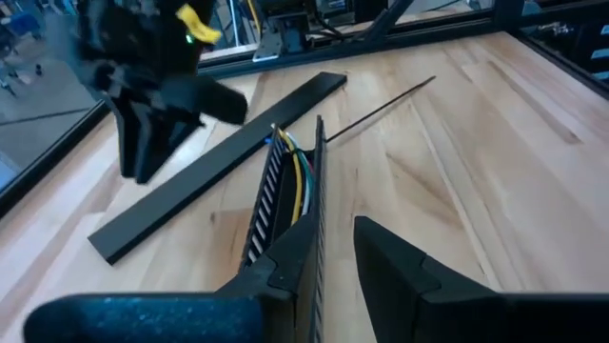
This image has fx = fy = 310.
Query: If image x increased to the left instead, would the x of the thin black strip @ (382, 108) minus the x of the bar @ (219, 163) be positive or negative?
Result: negative
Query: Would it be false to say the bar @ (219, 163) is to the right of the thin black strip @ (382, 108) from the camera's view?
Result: yes
